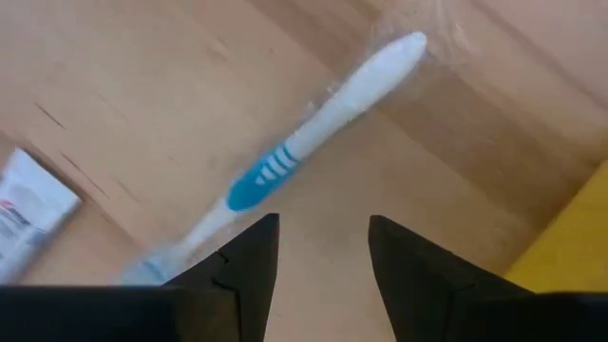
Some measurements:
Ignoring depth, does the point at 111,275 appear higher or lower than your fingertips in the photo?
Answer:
Lower
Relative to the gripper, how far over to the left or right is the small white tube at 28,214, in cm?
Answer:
Left: 13.1 cm
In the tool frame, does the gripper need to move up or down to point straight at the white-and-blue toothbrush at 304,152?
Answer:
Up
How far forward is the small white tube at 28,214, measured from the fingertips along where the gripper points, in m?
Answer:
Roughly 0.024 m
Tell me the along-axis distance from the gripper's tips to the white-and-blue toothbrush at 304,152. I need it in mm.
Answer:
Roughly 15 mm
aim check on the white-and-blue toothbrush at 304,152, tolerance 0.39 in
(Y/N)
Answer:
N
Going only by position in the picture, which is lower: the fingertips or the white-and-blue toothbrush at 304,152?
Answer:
The fingertips
